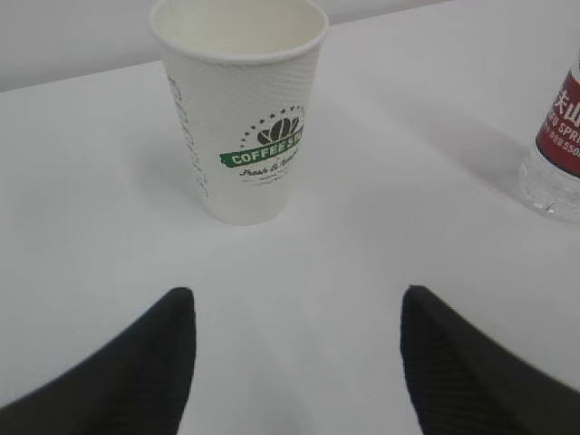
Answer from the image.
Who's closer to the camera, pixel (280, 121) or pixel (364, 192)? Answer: Should be pixel (280, 121).
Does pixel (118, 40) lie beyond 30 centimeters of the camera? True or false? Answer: true
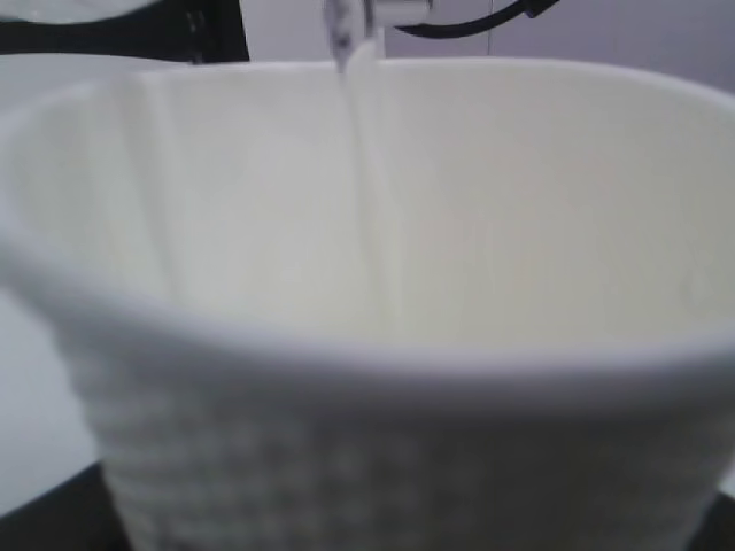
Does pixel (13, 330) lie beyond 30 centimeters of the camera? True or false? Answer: true
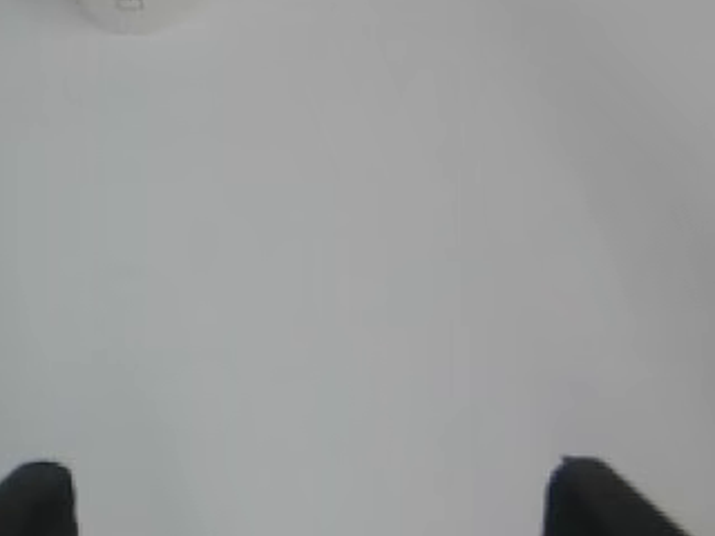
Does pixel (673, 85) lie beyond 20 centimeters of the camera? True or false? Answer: true
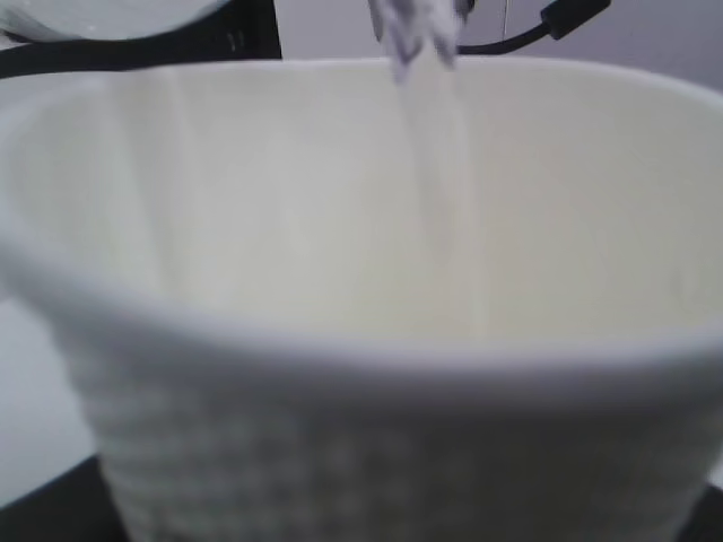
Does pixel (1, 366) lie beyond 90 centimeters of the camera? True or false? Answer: false
